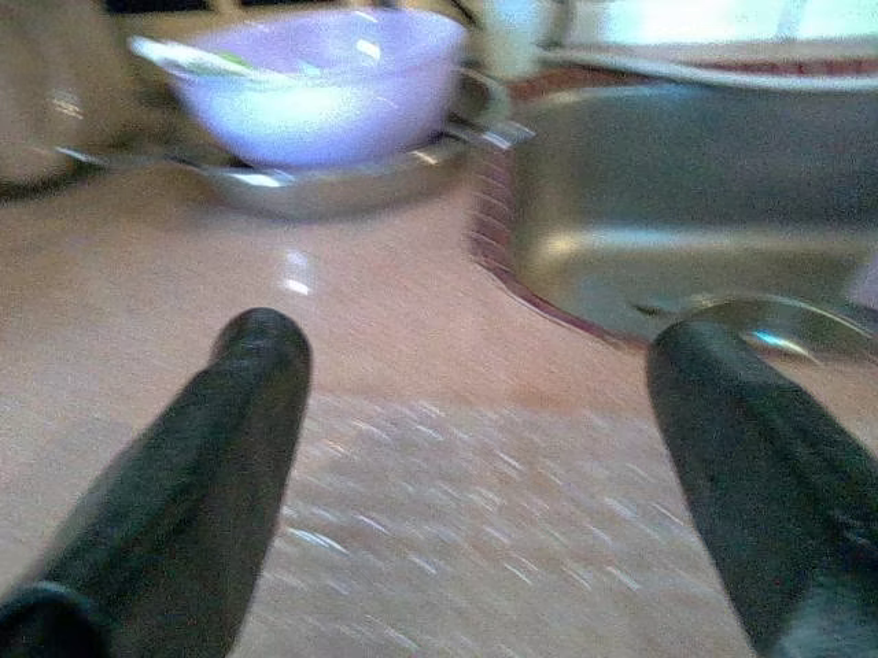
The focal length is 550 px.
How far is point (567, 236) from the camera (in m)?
0.47
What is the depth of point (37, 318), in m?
0.21
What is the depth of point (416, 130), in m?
0.26
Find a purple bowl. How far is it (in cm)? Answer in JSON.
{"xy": [371, 85], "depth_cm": 22.8}
